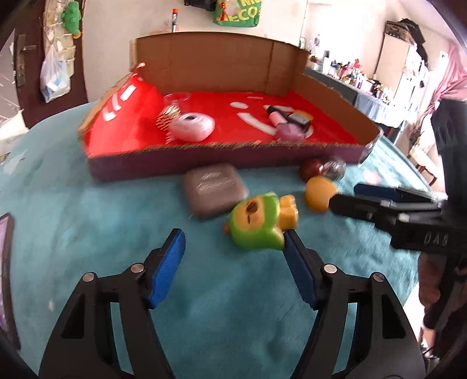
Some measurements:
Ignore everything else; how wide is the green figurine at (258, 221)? 4.4 cm wide.
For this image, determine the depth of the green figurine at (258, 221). It's roughly 10.3 cm from the lens.
